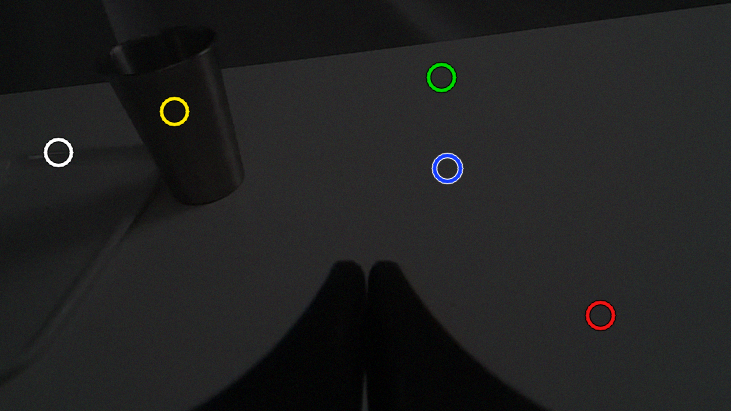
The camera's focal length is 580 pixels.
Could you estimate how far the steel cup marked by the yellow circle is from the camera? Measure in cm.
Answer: about 40.8 cm
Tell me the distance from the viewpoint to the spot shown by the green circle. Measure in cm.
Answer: about 59.7 cm
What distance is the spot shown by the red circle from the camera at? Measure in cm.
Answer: about 32.6 cm
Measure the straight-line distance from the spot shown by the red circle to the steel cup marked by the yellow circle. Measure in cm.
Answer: about 30.5 cm
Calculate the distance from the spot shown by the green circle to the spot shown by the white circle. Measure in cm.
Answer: about 38.7 cm
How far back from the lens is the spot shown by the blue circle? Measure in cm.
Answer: about 46.0 cm
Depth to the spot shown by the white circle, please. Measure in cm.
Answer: about 56.3 cm
